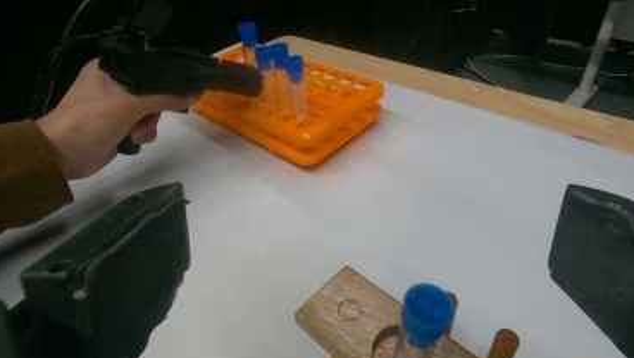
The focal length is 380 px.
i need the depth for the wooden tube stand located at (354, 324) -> About 15.8 centimeters.
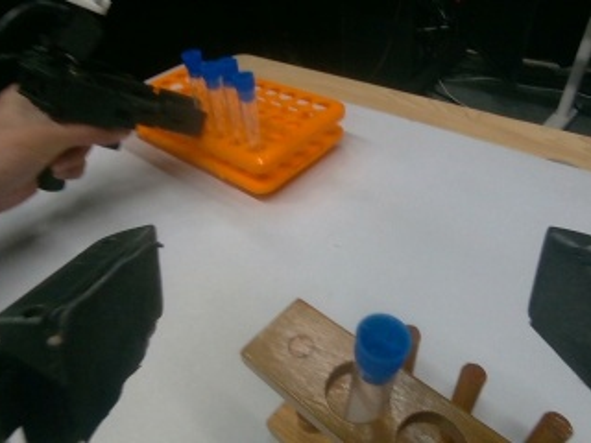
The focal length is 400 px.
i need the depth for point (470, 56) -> About 205.1 centimeters.
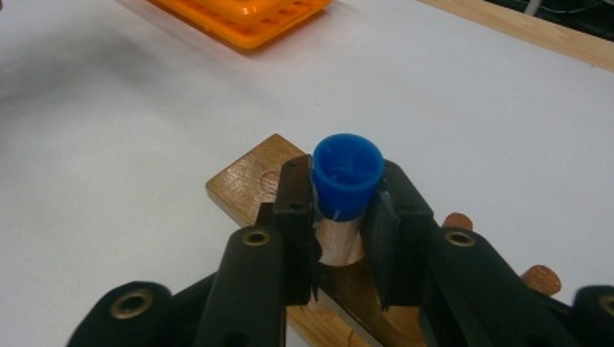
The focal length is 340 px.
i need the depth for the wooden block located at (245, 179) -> About 12.0 centimeters.
